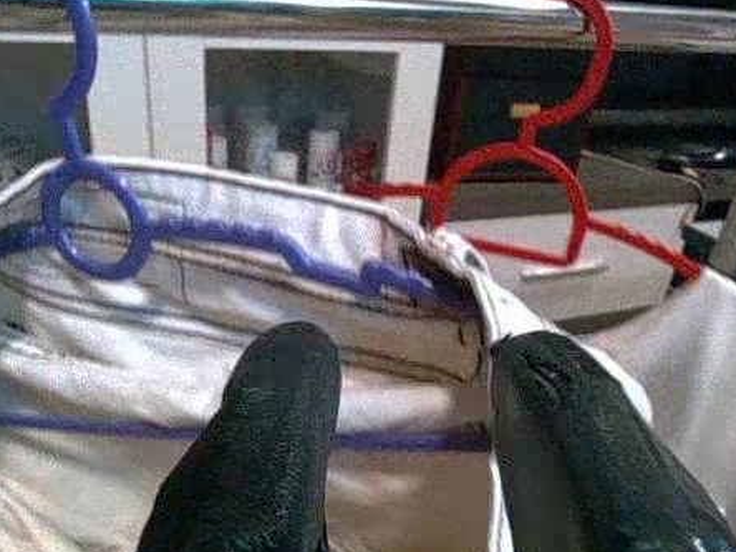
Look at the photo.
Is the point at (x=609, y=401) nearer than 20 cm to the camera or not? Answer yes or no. Yes
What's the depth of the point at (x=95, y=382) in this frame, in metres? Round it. 0.25 m
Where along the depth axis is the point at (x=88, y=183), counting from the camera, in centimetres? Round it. 22 cm
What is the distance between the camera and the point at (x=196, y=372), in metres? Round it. 0.25 m
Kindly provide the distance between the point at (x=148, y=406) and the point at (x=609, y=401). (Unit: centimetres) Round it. 20 cm
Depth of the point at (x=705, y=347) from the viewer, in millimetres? 376 mm
